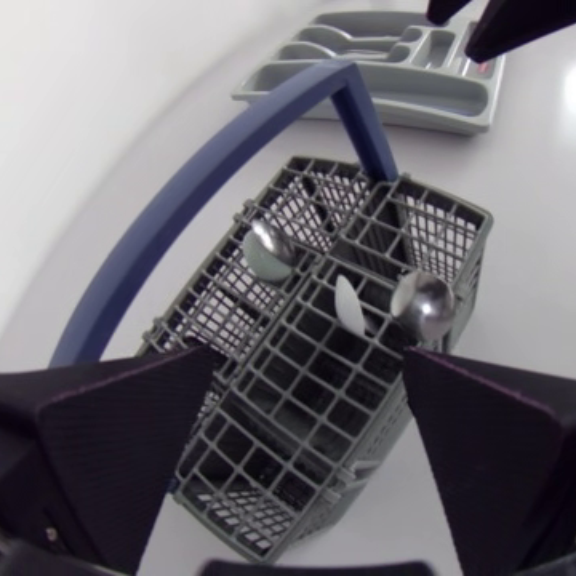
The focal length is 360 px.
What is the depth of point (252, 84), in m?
0.499
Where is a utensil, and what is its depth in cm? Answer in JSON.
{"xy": [421, 309], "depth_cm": 14.1}
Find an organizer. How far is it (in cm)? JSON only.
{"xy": [432, 88], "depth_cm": 40.6}
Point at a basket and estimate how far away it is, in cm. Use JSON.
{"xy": [304, 413], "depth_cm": 16.3}
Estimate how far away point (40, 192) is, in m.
0.516
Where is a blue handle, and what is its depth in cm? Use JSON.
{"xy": [333, 79], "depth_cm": 13.9}
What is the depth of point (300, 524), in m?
0.131
